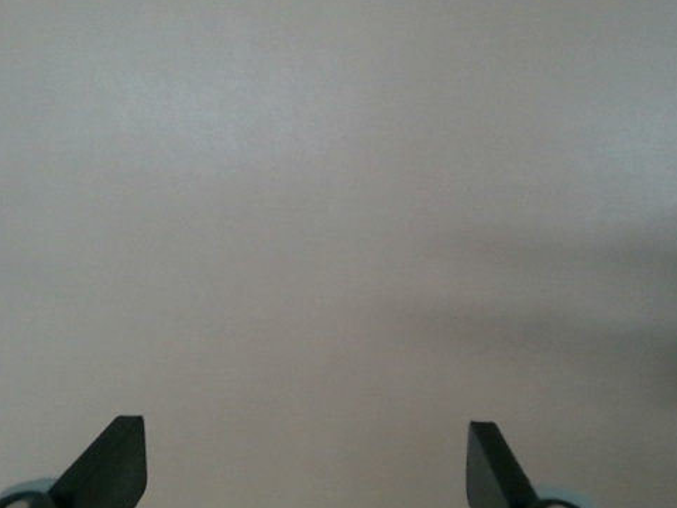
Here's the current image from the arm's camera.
Question: If you stretched a string from the spot at pixel [497, 438] straight to the spot at pixel [195, 326], how long would it be?
A. 555mm B. 296mm
Answer: A

Question: How much distance separates the camera from the spot at pixel [295, 226]?
A. 625mm B. 1310mm C. 2745mm
Answer: A

Question: If I'm looking through this camera, how far away is the spot at pixel [497, 438]?
A. 285mm B. 140mm
Answer: B

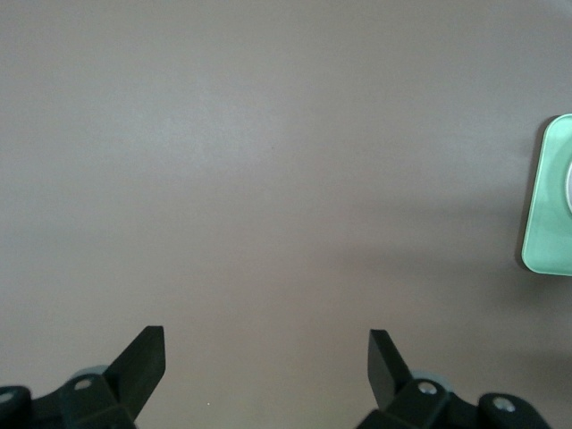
Question: If you stretched a string from the spot at pixel [96, 19] straight to the spot at pixel [194, 222], how long would it be?
A. 208mm B. 385mm
Answer: B

Question: How much distance separates the camera from the spot at pixel [96, 19]?
A. 586mm B. 405mm C. 848mm D. 1227mm
Answer: A

Question: If I'm looking through this camera, how far away is the spot at pixel [323, 202]?
A. 930mm B. 608mm
Answer: B

